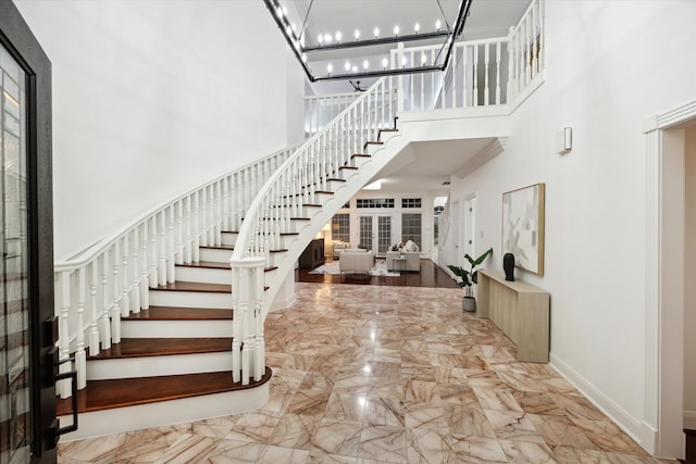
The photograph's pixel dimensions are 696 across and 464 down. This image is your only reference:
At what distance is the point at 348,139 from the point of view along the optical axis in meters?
4.56

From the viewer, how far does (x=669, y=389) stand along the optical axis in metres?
1.76

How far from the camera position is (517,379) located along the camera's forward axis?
2.67 m

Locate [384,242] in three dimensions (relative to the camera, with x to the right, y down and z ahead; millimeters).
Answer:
(1453, 434, 12078)

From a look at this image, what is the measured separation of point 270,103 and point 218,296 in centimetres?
350

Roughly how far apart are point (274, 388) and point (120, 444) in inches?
40.4

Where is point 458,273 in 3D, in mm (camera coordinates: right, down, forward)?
(1789, 670, 4910)

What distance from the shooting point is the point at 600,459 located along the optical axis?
1.76 meters

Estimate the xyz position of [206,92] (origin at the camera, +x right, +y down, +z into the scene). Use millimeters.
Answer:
(-1775, -1741, 3789)

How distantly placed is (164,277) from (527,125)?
13.8ft

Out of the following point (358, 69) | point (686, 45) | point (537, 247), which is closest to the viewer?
point (686, 45)

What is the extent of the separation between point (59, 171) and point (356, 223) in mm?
10316

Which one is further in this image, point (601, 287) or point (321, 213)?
point (321, 213)

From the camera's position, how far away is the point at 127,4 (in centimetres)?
277

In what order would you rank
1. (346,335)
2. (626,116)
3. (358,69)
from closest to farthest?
1. (626,116)
2. (346,335)
3. (358,69)

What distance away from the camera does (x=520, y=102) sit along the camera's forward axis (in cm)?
367

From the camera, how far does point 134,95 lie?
9.37ft

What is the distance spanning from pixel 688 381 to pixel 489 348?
1564 millimetres

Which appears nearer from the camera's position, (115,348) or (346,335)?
(115,348)

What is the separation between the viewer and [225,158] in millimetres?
4152

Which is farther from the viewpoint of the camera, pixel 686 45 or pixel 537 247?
pixel 537 247

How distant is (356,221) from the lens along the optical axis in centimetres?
1227

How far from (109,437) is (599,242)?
3581 mm
